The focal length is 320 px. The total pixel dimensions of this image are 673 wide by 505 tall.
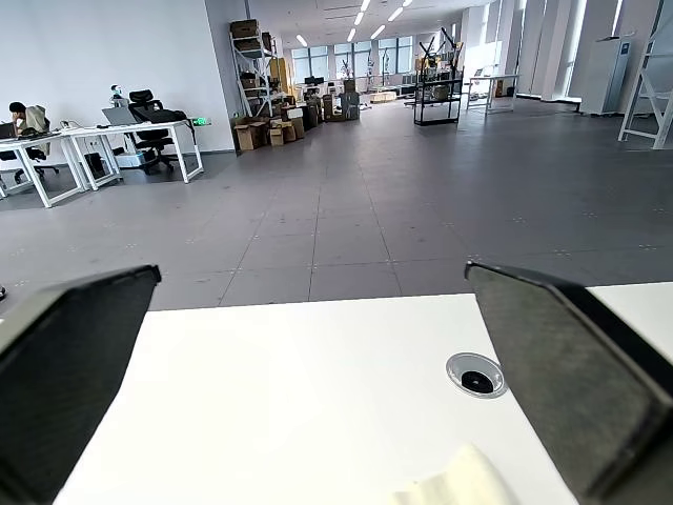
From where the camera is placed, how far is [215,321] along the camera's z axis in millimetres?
485

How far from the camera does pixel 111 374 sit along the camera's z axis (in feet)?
0.257

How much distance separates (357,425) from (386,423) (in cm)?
2.9

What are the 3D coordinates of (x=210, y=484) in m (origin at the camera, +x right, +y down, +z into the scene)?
(-0.110, 0.192, 0.281)

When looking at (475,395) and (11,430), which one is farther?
(475,395)

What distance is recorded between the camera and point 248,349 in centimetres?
42.5

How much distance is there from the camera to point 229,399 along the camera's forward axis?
36.1 centimetres

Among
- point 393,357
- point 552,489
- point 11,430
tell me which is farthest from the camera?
point 393,357

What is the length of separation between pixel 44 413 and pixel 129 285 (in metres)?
0.038

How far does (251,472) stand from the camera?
0.286 metres

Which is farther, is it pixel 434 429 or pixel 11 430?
pixel 434 429

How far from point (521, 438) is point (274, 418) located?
0.778 ft

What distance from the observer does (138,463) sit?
0.994 ft

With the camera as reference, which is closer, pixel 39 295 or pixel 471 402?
pixel 39 295

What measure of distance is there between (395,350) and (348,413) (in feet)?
0.348

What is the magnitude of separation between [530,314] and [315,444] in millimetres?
291

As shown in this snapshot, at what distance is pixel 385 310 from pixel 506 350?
0.398m

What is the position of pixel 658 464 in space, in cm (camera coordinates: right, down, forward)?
(4.3, 2.7, 4.2)

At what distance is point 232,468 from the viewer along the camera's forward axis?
291 millimetres

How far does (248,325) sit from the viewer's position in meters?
0.470

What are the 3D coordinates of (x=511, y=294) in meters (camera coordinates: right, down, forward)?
(0.042, 0.006, 0.076)

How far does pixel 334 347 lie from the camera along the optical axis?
1.365 ft

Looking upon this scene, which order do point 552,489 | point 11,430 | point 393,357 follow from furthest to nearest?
point 393,357 > point 552,489 > point 11,430
